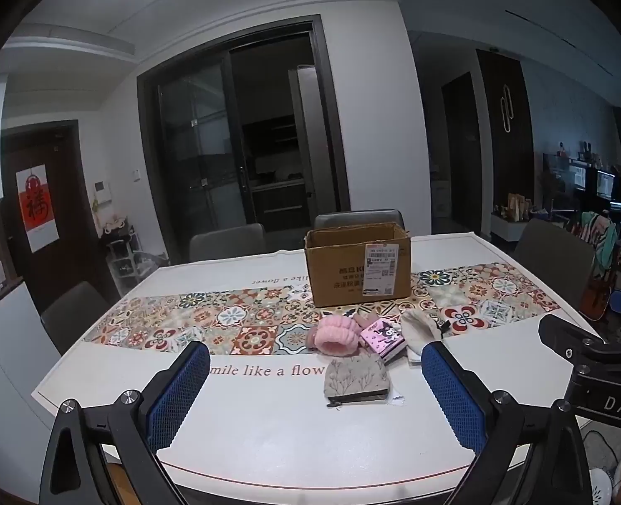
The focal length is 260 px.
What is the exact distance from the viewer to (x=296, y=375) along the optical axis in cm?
40.6

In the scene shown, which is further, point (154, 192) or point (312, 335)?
point (154, 192)

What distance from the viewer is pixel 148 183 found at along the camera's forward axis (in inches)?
69.65

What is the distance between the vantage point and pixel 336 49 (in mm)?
1339

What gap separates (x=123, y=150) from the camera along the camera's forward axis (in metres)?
1.68

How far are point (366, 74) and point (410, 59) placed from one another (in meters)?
0.35

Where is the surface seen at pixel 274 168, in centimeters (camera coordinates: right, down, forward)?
(-56.3, -131.3, 384.2)

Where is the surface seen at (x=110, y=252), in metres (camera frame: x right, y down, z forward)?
(-1.777, -0.036, 1.774)

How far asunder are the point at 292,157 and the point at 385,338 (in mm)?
3702

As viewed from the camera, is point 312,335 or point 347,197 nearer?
point 312,335

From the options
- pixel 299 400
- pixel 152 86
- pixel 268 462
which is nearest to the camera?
pixel 268 462

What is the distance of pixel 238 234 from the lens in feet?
3.51

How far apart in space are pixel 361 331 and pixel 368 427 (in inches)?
7.96

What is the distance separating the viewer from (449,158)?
3.27 meters

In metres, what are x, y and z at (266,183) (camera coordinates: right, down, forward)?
(-0.691, -1.104, 3.945)

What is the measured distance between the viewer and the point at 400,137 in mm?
1529

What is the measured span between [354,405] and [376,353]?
94 mm

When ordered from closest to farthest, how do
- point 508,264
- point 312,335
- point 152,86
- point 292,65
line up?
1. point 312,335
2. point 508,264
3. point 152,86
4. point 292,65

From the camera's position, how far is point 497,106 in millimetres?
1855

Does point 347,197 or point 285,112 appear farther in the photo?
point 285,112

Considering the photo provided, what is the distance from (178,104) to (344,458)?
2.31 metres

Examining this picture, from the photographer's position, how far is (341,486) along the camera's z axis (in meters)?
0.21

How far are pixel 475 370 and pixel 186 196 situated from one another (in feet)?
7.11
